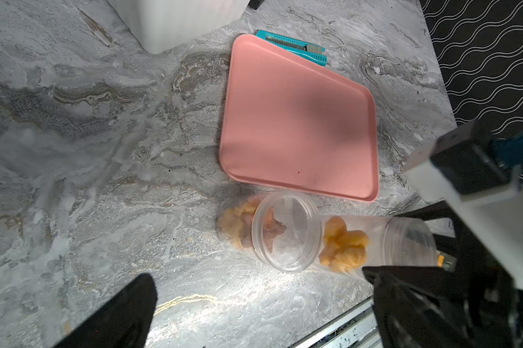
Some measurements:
Which gripper-frame move puts the fingers right at the teal cutter, in inches? Answer in JSON. Count right and up and forward as positive. -> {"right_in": 1.8, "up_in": 3.1, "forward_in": 15.0}
How far does the arm still need to advance before the fingertips are even with the tray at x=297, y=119, in inches? Answer in JSON. -> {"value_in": 12.0}
How far should you strafe to line up with the tray, in inches? Answer in JSON. Use signs: + is right. -> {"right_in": 2.1}
